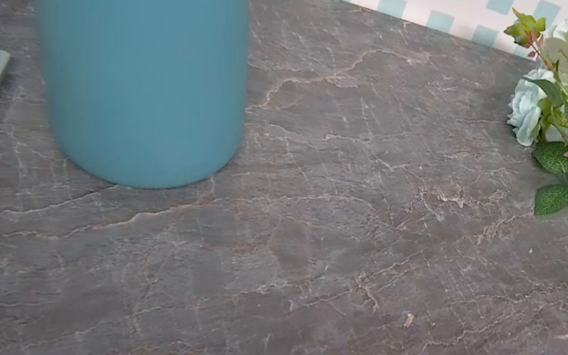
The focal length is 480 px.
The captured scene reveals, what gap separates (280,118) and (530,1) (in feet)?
1.153

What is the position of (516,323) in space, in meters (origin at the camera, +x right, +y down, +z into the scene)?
(0.148, 0.090, 0.281)

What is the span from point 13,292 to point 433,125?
292 mm

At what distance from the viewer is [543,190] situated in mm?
367

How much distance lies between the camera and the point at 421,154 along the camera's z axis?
1.215 feet

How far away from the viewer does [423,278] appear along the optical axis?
11.59 inches

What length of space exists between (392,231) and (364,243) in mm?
24

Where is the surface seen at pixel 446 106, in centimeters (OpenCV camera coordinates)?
(14.7, -6.2, 42.0)

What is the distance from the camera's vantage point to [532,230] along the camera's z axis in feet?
1.108

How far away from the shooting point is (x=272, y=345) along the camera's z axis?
0.258 meters

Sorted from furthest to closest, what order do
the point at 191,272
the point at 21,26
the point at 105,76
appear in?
the point at 21,26 > the point at 191,272 > the point at 105,76

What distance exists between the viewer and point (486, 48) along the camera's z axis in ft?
1.663

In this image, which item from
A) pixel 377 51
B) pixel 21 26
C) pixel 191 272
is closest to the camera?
pixel 191 272

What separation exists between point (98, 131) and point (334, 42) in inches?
9.29

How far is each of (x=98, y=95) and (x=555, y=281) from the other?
0.298 meters

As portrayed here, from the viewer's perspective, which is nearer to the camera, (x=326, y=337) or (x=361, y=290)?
(x=326, y=337)

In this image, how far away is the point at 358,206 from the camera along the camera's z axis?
0.325 m

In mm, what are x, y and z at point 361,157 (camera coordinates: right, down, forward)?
(58, -14, 356)

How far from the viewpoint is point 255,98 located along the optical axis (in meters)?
0.377

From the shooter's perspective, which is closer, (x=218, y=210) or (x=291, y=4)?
(x=218, y=210)

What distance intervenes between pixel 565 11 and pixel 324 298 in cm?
46.3

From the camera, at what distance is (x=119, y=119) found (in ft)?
0.884
